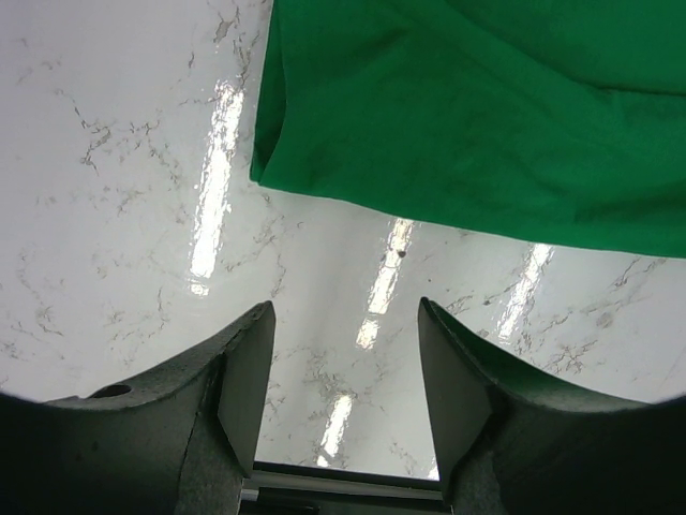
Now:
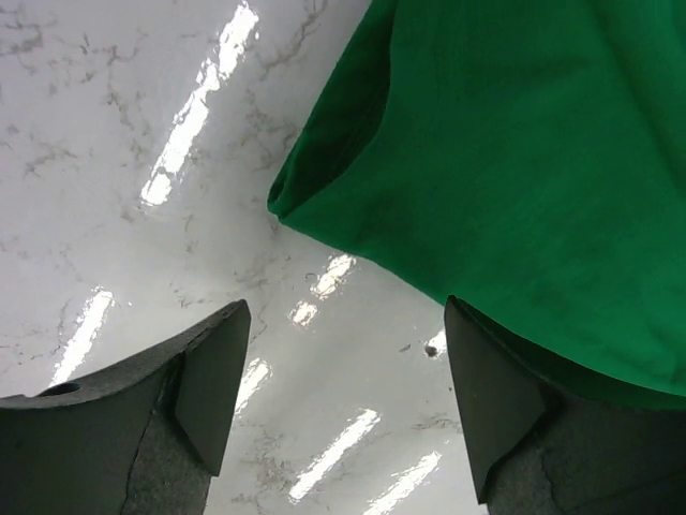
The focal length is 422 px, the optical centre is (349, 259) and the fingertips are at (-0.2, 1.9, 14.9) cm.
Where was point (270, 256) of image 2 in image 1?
[271, 219]
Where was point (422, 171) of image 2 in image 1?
[336, 130]
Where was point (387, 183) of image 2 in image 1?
[318, 143]
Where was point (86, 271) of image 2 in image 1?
[166, 264]
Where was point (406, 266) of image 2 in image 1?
[353, 193]
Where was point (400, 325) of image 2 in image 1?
[372, 241]
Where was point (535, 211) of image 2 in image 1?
[419, 130]
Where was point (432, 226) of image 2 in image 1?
[358, 162]
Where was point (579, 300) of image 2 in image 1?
[479, 181]
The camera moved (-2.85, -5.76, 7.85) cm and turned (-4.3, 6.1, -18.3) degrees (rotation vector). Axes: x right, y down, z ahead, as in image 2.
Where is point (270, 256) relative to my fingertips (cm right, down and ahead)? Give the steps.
Same point in image 1: (271, 219)
Lens distortion: small
Corrected for the turn = (271, 219) rotated by (4.3, -6.1, 18.3) degrees = (245, 155)
Parallax in y = 155 - 256 = -101 px
Pixels from centre = 155 - 259 = -104 px
Depth = (focal length · move down - pixels from centre · move ahead) / parallax = (422 · (-5.76) - (-104) · 7.85) / (-101) = (-2430.72 - (-816.4)) / (-101) = -1614.32 / (-101) = 16.0 cm
Right of the camera = (x - centre x) · depth / focal length = (270 - 349) · 16.0 / 422 = -3.0 cm
Down from the camera = (y - centre y) · depth / focal length = (256 - 259) · 16.0 / 422 = -0.1 cm
Offset = (right, down, depth) - fingertips = (-3.0, -0.1, 16.0) - (-0.2, 1.9, 14.9) = (-2.8, -2.0, 1.1) cm
Between the fingers? no
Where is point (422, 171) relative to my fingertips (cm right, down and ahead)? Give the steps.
Same point in image 1: (336, 130)
Lens distortion: small
Corrected for the turn = (336, 130) rotated by (4.3, -6.1, 18.3) degrees = (338, 90)
Parallax in x = 338 - 422 = -84 px
Pixels from centre = 338 - 349 = -11 px
Depth = (focal length · move right - pixels from centre · move ahead) / parallax = (422 · (-2.85) - (-11) · 7.85) / (-84) = (-1202.7 - (-86.35)) / (-84) = -1116.35 / (-84) = 13.3 cm
Right of the camera = (x - centre x) · depth / focal length = (422 - 349) · 13.3 / 422 = 2.3 cm
Down from the camera = (y - centre y) · depth / focal length = (171 - 259) · 13.3 / 422 = -2.8 cm
Offset = (right, down, depth) - fingertips = (2.3, -2.8, 13.3) - (-0.2, 1.9, 14.9) = (2.5, -4.7, -1.6) cm
Between the fingers? no
